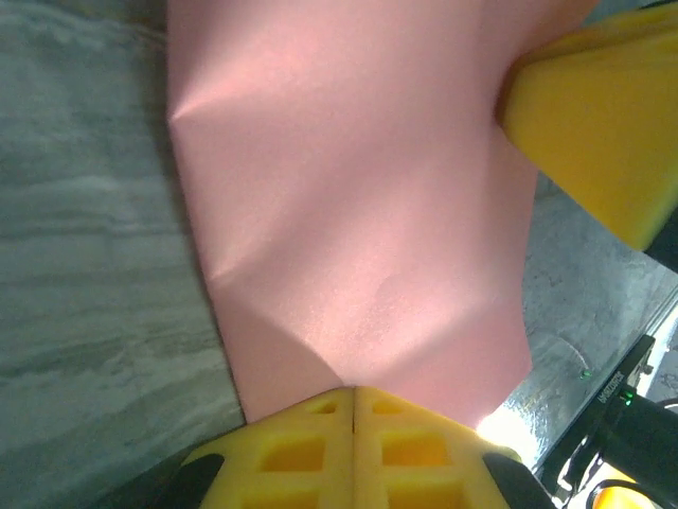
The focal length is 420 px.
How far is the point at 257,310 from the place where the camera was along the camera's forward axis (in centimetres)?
6.6

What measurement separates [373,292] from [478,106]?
0.148 ft

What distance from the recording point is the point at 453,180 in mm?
92

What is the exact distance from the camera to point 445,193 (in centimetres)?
9.1

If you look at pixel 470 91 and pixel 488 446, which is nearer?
pixel 488 446

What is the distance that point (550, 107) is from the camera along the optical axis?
0.270ft

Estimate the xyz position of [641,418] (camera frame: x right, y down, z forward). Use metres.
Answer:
(0.227, 0.124, 0.313)

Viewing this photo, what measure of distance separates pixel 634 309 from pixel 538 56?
11.20 inches

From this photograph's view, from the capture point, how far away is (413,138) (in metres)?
0.078

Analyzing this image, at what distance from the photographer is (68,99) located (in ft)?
0.136

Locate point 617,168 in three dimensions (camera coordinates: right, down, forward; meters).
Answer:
(0.050, -0.016, 0.076)

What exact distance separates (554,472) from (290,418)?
28.4 cm

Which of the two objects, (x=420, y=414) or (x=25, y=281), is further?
(x=420, y=414)

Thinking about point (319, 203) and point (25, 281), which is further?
point (319, 203)

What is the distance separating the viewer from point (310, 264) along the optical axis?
71 millimetres

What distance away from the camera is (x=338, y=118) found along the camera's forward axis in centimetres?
6.4

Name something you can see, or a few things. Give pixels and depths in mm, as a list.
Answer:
- table [86,244]: 47 mm

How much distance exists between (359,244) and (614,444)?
349 mm
